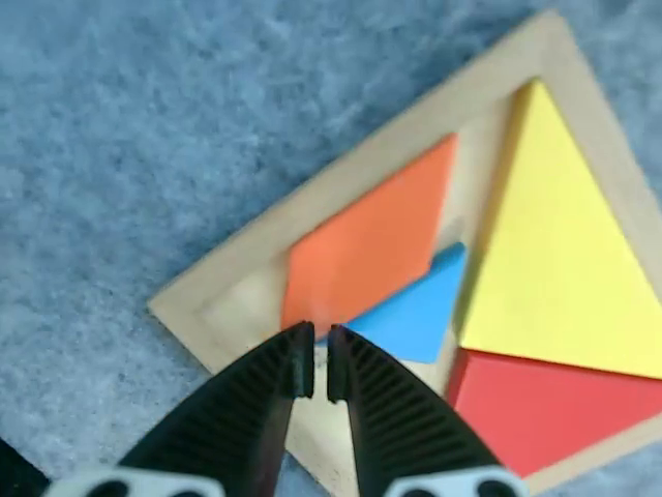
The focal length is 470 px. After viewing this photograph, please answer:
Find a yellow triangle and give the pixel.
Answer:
[559, 250]

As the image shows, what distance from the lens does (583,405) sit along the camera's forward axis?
0.505ft

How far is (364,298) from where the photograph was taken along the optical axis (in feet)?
0.46

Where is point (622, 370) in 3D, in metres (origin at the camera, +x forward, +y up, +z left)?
(0.149, -0.040, -0.094)

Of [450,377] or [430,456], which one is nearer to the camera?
[430,456]

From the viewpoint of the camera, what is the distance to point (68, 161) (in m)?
0.12

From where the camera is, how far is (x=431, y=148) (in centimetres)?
12.3

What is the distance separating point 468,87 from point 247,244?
0.232 feet

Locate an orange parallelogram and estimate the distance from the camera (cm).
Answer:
(361,250), 13.3 cm

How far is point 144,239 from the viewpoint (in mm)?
134

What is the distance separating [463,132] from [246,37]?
0.06 m

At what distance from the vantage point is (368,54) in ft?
0.39

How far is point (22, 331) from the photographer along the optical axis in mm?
144

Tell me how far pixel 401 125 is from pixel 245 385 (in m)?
0.07

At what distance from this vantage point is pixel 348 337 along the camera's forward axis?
0.390ft

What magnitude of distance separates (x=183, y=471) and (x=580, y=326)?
0.12m

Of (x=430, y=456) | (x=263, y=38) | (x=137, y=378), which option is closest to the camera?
(x=430, y=456)

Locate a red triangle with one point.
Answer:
(559,404)

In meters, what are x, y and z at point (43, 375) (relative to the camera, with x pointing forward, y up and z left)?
(0.150, -0.042, 0.090)

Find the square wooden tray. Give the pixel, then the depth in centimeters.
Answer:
(207,300), 13.8 centimeters

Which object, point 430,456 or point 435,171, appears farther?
point 435,171

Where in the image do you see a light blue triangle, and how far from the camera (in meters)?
(415, 315), 0.142 meters
